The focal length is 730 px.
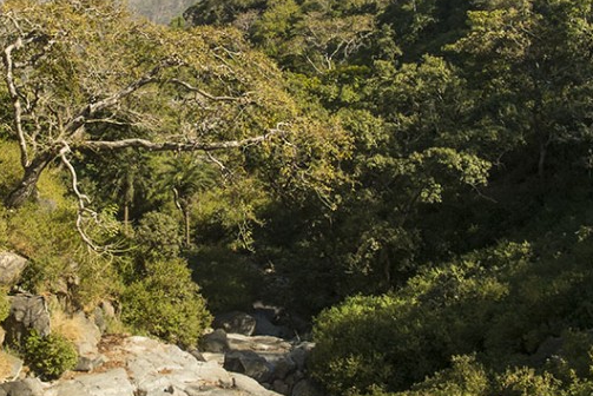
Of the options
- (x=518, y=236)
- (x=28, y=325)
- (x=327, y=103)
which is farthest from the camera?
(x=327, y=103)

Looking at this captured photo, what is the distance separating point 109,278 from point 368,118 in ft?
31.2

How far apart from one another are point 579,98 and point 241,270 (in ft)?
39.1

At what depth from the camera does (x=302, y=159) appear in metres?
18.7

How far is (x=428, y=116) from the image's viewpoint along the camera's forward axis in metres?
23.9

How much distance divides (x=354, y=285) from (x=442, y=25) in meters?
29.7

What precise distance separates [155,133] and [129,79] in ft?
5.08

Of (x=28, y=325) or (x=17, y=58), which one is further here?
(x=17, y=58)

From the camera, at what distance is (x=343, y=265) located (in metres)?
22.7

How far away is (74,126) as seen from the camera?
16.6m

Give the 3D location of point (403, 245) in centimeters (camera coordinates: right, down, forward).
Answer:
(298, 132, 2176)

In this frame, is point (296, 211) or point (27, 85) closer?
point (27, 85)

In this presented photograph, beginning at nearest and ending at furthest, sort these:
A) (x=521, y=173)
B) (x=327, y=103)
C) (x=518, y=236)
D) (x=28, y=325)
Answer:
(x=28, y=325)
(x=518, y=236)
(x=521, y=173)
(x=327, y=103)

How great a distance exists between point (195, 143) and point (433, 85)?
10365mm

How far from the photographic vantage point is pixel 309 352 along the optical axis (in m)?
18.9

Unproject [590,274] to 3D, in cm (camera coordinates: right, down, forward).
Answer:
(627, 159, 1724)

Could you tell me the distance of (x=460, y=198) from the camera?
990 inches

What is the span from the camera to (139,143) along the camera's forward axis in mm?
17008

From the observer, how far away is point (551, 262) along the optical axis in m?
19.0

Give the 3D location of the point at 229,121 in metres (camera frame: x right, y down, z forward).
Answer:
(-1.68, -1.89, 17.90)

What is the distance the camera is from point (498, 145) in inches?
913

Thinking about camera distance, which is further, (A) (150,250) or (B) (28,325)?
(A) (150,250)

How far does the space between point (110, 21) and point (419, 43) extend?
3275 centimetres
